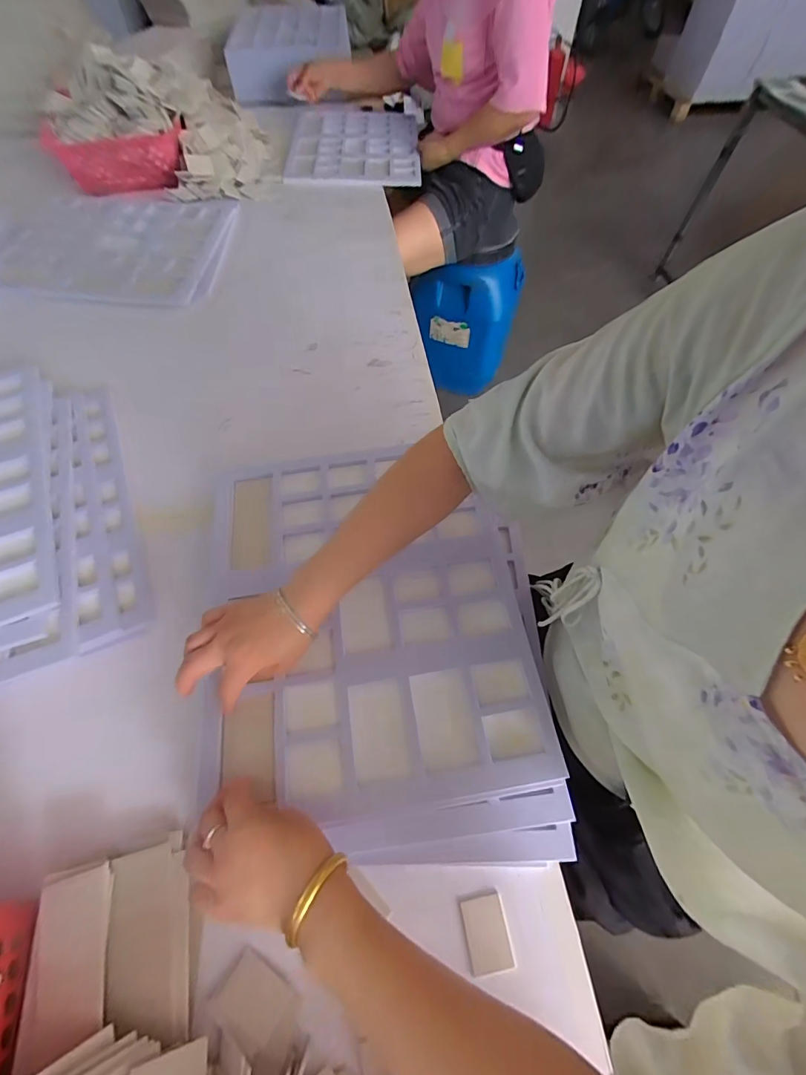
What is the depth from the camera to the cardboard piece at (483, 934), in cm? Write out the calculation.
Edge pixels: (478, 893), (494, 975)
Physical size across the view ≈ 7.6 cm
Apparent size = sqrt((494 - 478)^2 + (975 - 893)^2) = 84 px
Focal length ≈ 420 px
Distance from the camera = focal length * physical size / apparent size = 420 * 7.6 / 84 = 38.0 cm
